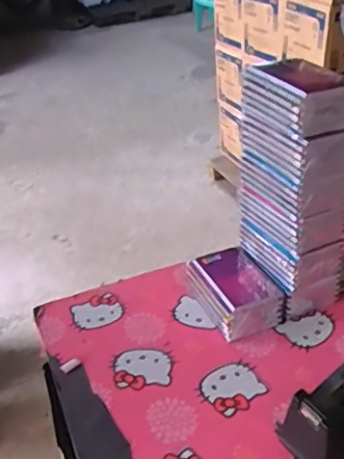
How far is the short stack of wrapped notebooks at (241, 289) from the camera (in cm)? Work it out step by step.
Edges: (208, 253), (264, 330)
True size ≈ 14.3 cm
Apparent size = sqrt((264 - 208)^2 + (330 - 253)^2) = 95 px
Focal length ≈ 550 px
Depth = focal length * true size / apparent size = 550 * 14.3 / 95 = 82.8 cm
